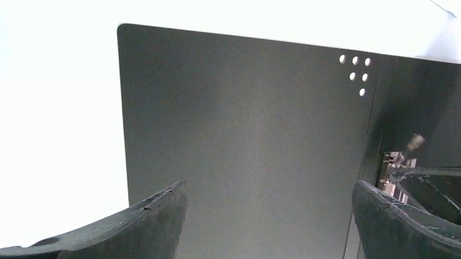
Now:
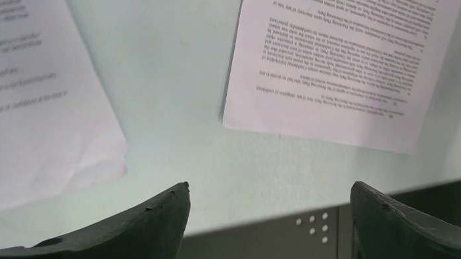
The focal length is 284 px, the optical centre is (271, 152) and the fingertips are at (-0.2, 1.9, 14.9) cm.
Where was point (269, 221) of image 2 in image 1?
[313, 46]
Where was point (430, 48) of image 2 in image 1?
out of view
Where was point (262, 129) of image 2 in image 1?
out of view
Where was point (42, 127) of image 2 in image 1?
out of view
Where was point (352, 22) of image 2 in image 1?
out of view
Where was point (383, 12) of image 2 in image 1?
out of view
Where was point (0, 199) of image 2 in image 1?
out of view
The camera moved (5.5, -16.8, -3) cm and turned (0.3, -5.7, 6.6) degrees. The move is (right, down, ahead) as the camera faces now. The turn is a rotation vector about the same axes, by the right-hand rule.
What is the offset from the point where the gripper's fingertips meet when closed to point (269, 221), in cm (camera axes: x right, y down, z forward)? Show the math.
Match in image 1: (313, 46)
Lens distortion: small
Corrected for the turn = (313, 46) rotated by (-0.3, 5.7, -6.6) degrees = (330, 40)
Shift in y = 40 - 221 = -181 px
Pixels from centre = 40 - 152 = -112 px
Depth = (focal length * move down - pixels from centre * move ahead) / shift = (284 * (-16.8) - (-112) * (-3)) / (-181) = (-4771.2 - 336) / (-181) = -5107.2 / (-181) = 28.2 cm
Right of the camera = (x - centre x) * depth / focal length = (269 - 271) * 28.2 / 284 = -0.2 cm
Down from the camera = (y - centre y) * depth / focal length = (221 - 152) * 28.2 / 284 = 6.9 cm
From the fingertips = (right, down, depth) - fingertips = (-0.2, 6.9, 28.2) - (-0.2, 1.9, 14.9) = (0.0, 5.0, 13.3) cm
Between the fingers? no
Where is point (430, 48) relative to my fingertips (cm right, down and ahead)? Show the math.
Match in image 1: out of view, so can't triangulate
Depth: about 27.9 cm
Right of the camera: about 15.8 cm
Down from the camera: about -10.3 cm
From the fingertips = (right, down, depth) - fingertips = (15.8, -10.3, 27.9) - (-0.2, 1.9, 14.9) = (16.0, -12.2, 13.0) cm
Between the fingers? no
